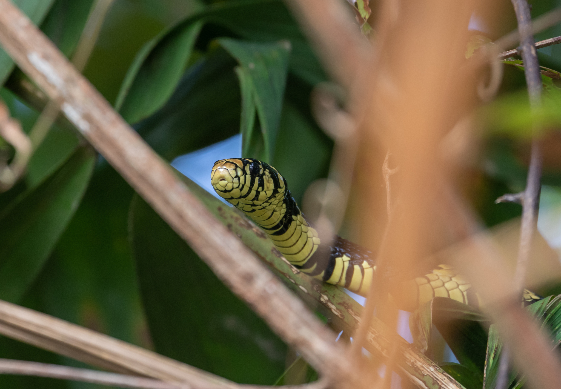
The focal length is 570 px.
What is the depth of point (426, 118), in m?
0.181
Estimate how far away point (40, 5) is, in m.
0.448
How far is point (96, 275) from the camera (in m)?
0.524
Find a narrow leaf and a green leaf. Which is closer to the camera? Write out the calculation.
Narrow leaf: pixel (263, 84), depth: about 44.8 cm
Green leaf: pixel (199, 307), depth: about 51.3 cm
Depths: 44.8 < 51.3
Closer to the camera: narrow leaf
